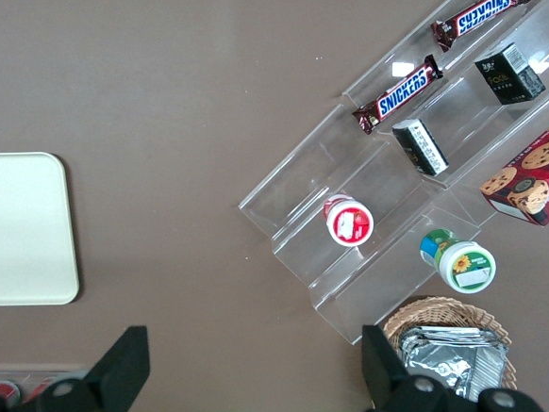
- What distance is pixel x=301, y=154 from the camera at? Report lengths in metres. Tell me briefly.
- Pixel x=301, y=154 sits about 0.593 meters away.
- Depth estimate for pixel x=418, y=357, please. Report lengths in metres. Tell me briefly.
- The depth is 0.600 meters.
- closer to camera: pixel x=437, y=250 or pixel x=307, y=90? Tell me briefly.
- Pixel x=437, y=250 is nearer the lens.
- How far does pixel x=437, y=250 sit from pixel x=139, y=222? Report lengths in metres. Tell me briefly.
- Around 0.459 meters.
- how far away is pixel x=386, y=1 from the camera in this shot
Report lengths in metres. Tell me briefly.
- 0.553 meters.
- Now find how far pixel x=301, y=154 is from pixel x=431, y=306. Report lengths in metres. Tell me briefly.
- Just about 0.324 meters.
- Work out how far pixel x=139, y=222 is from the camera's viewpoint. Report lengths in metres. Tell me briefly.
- Looks like 0.627 meters.
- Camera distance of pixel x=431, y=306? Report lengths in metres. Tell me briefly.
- Roughly 0.606 meters.
